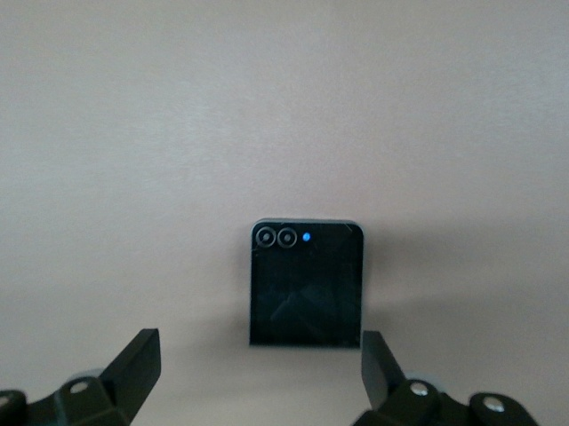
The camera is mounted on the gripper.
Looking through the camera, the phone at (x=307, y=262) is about 222 millimeters away.
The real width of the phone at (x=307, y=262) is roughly 71 millimeters.
